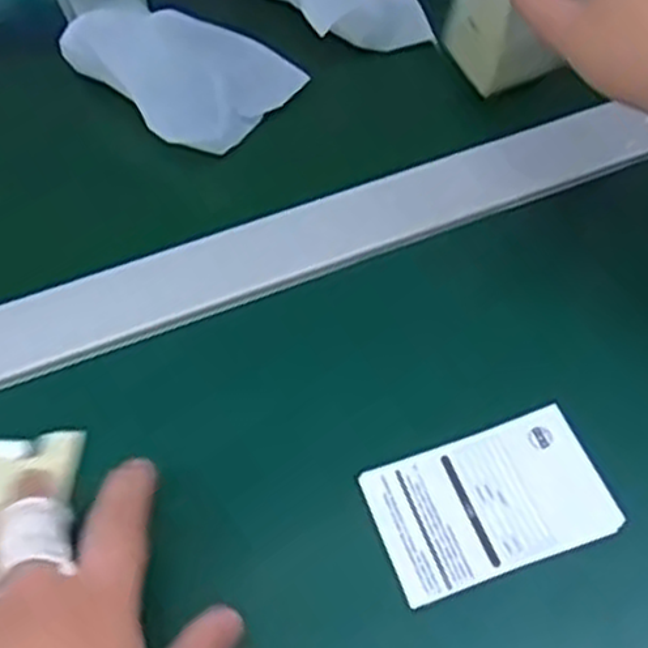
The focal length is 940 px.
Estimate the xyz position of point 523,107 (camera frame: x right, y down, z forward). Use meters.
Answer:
(0.102, -0.110, 0.468)

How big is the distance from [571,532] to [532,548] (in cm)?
1.7

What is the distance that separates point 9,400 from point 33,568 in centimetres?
11.3

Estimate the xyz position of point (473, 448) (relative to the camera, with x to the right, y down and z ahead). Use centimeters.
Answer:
(6.1, 5.0, 37.8)

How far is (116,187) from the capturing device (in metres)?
0.537

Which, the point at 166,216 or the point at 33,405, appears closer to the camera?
the point at 33,405

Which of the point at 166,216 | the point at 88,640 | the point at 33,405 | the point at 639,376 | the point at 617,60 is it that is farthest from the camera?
the point at 166,216

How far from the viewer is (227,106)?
1.574ft

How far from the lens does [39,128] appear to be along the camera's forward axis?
0.553 metres

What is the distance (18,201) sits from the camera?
533 millimetres

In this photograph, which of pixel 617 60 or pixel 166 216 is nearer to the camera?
pixel 617 60

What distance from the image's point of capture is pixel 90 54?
477 mm

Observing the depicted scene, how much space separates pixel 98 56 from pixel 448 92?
7.20 inches

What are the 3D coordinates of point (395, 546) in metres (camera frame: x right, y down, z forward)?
(0.027, 0.084, 0.356)

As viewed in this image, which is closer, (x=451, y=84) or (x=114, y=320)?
(x=114, y=320)

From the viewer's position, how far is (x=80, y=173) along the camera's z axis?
543mm

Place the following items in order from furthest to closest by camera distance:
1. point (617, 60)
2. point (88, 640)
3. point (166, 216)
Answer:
1. point (166, 216)
2. point (617, 60)
3. point (88, 640)

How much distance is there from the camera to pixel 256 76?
1.593ft

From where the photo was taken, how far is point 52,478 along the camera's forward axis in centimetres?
37.3

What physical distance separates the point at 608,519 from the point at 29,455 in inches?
9.04

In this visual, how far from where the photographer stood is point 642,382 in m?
0.468

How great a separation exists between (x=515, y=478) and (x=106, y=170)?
305 mm

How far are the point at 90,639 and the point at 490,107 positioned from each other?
32.5 centimetres
